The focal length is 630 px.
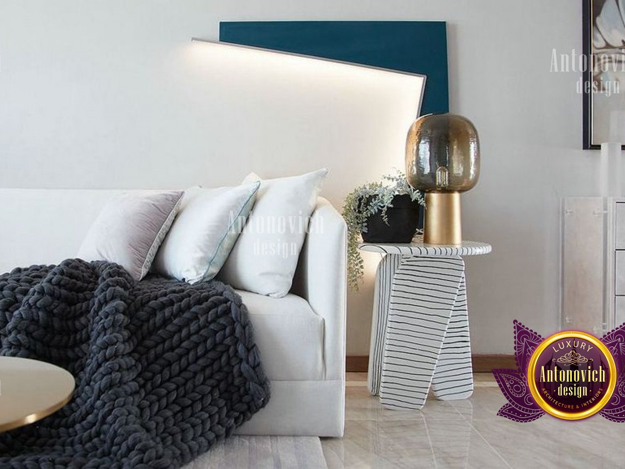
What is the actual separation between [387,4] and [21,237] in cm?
186

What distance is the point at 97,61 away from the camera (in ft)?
8.98

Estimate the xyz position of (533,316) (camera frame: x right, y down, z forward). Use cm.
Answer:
(100, 37, 291)

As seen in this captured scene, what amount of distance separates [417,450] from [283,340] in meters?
0.52

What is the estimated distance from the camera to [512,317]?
9.53 feet

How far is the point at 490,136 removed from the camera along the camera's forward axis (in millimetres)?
2872

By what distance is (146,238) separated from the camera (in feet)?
7.08

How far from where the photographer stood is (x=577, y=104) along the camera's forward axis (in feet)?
9.51

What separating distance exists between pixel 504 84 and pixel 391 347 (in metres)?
1.34

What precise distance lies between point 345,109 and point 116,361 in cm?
164

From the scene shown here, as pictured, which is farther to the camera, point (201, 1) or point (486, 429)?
point (201, 1)

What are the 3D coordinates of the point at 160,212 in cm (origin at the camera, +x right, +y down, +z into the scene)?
(-55, -8, 222)

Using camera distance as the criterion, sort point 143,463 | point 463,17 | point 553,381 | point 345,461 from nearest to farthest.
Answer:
point 143,463, point 345,461, point 553,381, point 463,17

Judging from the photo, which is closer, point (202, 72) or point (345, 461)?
point (345, 461)

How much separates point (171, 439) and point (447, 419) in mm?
1025

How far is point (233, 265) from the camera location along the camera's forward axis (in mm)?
2158

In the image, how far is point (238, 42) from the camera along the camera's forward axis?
2739 millimetres

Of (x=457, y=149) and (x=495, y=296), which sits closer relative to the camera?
(x=457, y=149)

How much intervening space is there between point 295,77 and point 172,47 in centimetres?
56

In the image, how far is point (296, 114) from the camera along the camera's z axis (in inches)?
111

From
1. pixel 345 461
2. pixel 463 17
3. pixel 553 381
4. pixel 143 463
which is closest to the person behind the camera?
pixel 143 463

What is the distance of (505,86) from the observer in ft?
9.40

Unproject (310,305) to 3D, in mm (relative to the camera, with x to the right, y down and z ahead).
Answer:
(-8, 231, 2048)
